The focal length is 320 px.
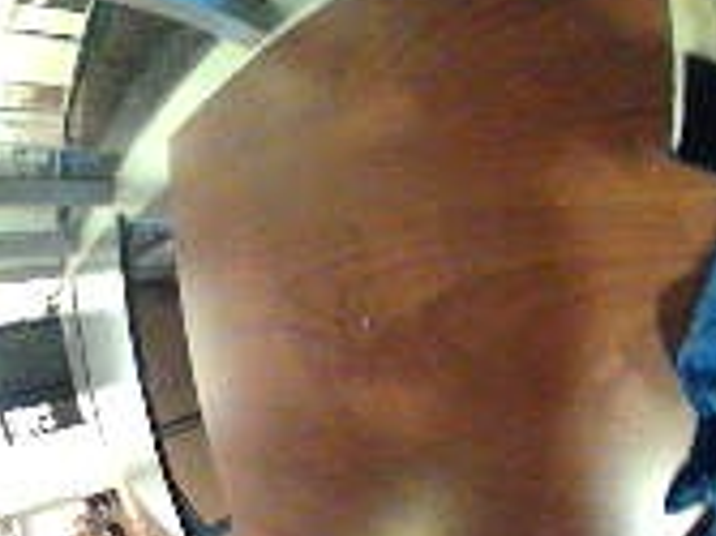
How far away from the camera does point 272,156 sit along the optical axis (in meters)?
0.256

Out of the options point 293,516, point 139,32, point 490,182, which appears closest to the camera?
point 490,182

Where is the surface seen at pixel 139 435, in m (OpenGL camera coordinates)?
(-0.517, -0.389, -0.598)

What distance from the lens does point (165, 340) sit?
84.84 inches

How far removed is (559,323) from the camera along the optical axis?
144 millimetres

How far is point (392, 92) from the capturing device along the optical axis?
19.2cm

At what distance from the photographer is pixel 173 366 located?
2156mm

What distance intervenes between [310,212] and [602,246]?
0.185 m

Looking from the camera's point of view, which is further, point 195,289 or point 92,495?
point 92,495

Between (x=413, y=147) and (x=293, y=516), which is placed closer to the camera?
(x=413, y=147)

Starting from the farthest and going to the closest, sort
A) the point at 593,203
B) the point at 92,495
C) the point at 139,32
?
the point at 92,495
the point at 139,32
the point at 593,203

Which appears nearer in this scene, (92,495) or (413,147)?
(413,147)

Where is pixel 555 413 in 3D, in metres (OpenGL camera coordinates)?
(0.105, -0.075, -0.143)

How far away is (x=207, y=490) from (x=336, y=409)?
2586 millimetres

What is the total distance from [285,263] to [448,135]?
0.152 meters

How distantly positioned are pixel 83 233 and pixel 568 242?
264.3 cm

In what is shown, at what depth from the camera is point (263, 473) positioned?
288 millimetres

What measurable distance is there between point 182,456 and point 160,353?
0.902m

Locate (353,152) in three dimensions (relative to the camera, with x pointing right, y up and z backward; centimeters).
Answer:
(-0.2, 7.8, -21.1)

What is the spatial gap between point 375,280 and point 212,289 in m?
0.199

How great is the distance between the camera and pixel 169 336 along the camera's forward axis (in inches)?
85.44

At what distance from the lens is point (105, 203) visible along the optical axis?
1361 mm

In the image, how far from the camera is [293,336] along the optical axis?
24.9cm
